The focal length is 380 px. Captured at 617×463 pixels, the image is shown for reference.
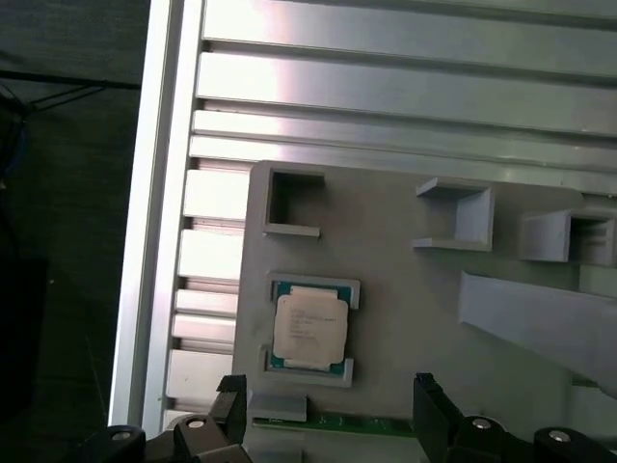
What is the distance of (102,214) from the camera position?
3.614ft

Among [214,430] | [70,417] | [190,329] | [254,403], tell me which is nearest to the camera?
[214,430]

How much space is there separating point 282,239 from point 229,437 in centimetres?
14.5

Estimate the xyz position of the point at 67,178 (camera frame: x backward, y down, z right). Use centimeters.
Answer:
(-110.7, -16.5, -70.0)

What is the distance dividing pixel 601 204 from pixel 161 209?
294 mm

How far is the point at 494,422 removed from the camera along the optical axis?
0.11 meters

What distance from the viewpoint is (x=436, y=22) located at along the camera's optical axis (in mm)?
255

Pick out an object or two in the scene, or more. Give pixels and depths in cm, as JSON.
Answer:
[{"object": "cpu", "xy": [308, 329], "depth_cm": 23.2}]

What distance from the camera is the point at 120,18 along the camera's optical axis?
1.13 m

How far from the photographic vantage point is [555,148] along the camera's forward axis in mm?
253

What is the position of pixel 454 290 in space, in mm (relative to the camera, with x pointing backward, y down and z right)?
(-244, 35, 95)

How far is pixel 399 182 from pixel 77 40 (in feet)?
4.19

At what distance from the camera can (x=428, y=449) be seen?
122mm

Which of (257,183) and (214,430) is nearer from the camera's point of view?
(214,430)

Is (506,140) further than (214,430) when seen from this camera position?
Yes

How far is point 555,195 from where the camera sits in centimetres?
24.6

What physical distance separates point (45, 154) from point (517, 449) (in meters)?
1.33

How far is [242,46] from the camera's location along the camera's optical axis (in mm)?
258
